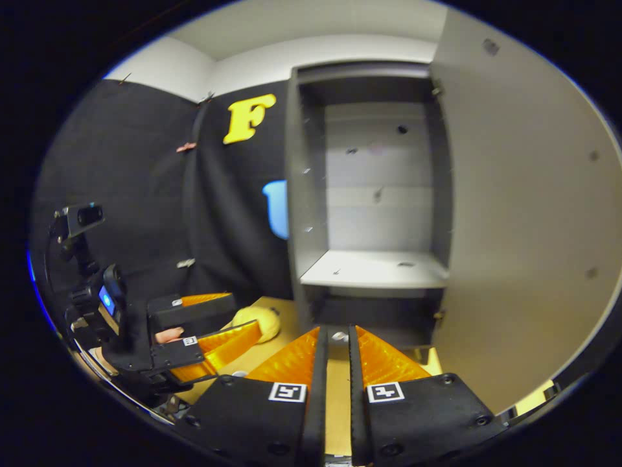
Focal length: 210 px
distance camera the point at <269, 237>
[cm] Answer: Around 100.6cm.
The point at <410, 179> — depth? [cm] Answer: Looks like 61.7cm.
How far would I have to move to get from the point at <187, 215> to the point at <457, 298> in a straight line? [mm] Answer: They're about 1268mm apart.
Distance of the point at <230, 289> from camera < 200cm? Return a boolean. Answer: True
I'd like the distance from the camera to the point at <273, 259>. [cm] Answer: 100.0cm.
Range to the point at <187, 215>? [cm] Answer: 104.6cm or so.
